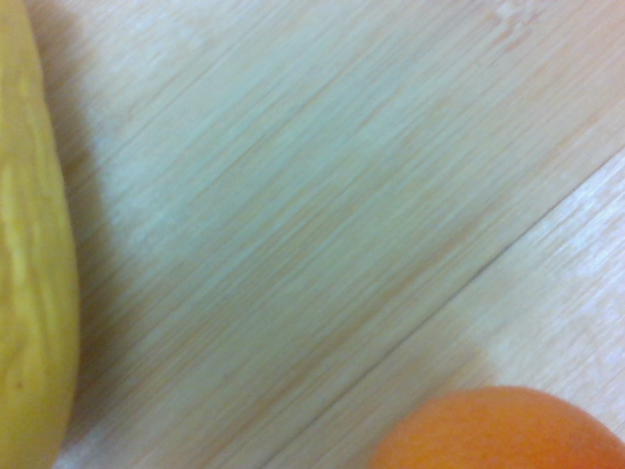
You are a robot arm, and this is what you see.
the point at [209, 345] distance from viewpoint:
18.5 centimeters
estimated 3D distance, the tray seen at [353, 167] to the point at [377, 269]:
2.5 centimeters
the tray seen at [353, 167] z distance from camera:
18.7 centimeters
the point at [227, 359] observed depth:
18.6 centimeters
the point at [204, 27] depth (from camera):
18.2 centimeters
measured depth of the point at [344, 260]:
18.8 centimeters
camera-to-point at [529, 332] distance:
19.4 centimeters
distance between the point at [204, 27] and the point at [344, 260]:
6.2 centimeters
